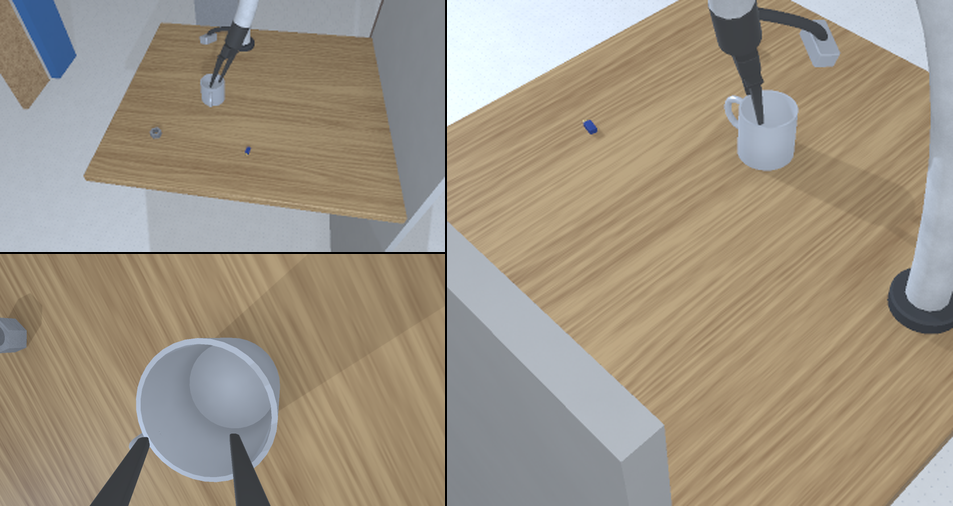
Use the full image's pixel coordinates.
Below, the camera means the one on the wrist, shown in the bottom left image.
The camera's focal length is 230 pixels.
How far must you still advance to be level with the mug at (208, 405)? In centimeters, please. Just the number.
7.0
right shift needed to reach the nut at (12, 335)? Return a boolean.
false
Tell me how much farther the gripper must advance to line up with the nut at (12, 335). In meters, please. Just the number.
0.133
